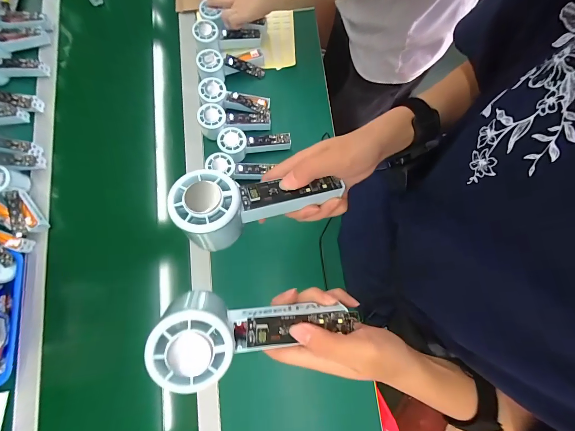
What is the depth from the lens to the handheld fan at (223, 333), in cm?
22.5
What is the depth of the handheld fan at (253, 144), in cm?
59.2
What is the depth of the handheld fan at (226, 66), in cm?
62.7
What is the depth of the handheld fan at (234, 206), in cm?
25.7
